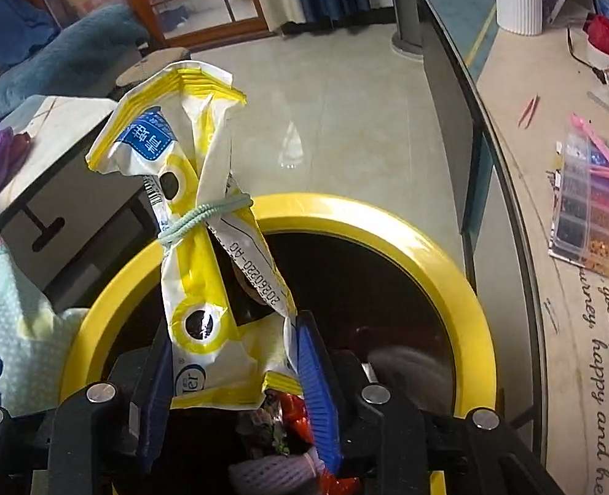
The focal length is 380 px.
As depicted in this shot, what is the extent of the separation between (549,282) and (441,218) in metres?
0.630

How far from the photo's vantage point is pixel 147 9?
73.97 inches

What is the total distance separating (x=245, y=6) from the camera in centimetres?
188.9

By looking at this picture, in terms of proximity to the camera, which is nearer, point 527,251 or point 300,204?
point 300,204

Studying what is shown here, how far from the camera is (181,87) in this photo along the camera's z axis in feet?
0.334

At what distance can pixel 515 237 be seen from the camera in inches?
13.66

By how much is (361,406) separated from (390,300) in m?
0.196

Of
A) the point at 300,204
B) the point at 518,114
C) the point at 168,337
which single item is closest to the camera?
the point at 168,337

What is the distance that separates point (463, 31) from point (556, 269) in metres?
0.529

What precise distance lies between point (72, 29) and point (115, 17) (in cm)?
28.1

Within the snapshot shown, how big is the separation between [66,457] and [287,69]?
1.699 m

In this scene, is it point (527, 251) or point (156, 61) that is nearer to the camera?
point (527, 251)

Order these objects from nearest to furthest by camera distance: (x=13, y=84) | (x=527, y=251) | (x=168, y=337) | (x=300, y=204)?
(x=168, y=337) → (x=300, y=204) → (x=527, y=251) → (x=13, y=84)

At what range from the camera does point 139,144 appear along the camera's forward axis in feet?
0.324

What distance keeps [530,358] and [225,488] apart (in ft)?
0.987

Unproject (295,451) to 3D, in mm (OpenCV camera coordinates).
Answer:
(-1, 203, 339)

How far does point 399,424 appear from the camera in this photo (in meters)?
0.073

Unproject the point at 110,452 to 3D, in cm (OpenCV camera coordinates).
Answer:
(-3.6, 4.1, 5.9)

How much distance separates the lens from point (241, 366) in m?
0.109

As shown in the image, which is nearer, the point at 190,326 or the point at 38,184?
the point at 190,326

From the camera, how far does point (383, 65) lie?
140.5cm

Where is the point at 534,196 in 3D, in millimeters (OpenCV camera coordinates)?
(239, -47, 332)

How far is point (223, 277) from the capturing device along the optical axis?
4.36 inches
